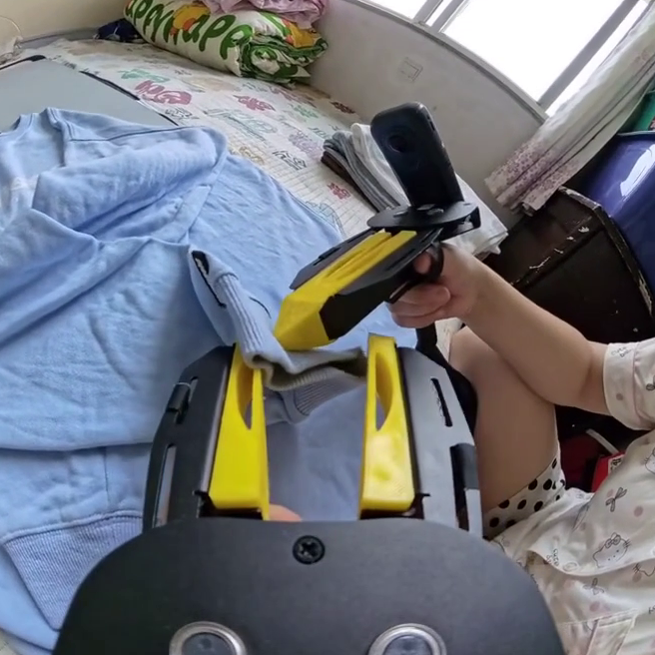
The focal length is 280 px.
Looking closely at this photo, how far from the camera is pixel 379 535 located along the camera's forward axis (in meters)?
0.050

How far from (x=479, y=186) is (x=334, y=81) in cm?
152.6

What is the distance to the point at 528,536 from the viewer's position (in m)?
0.462

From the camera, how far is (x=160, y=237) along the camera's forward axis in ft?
1.279

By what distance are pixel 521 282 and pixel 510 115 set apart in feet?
4.660

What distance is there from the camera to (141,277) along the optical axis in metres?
0.341

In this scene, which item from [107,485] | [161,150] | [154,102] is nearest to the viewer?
[107,485]

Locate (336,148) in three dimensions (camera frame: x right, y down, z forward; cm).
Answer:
(4.1, -65.6, 90.5)

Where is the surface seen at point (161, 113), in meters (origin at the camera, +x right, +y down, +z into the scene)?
(-0.547, -0.720, 0.666)

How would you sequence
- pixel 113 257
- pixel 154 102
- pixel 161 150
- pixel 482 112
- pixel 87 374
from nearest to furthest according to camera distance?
pixel 87 374
pixel 113 257
pixel 161 150
pixel 154 102
pixel 482 112

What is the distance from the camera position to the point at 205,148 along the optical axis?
516 millimetres

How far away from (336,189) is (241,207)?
44.5 centimetres

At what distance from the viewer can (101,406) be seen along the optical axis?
244mm

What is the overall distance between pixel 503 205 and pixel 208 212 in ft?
6.229

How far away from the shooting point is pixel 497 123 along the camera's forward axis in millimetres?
1520

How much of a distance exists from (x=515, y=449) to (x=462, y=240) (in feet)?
2.207

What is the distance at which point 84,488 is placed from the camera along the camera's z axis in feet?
0.634

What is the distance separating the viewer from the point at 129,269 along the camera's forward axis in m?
0.335

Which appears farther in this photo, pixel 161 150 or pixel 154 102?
pixel 154 102

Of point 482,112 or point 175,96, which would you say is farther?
point 482,112

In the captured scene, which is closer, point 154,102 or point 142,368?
point 142,368

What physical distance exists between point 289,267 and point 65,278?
37.6cm

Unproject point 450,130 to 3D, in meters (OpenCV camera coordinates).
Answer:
(0.966, -1.512, 1.729)
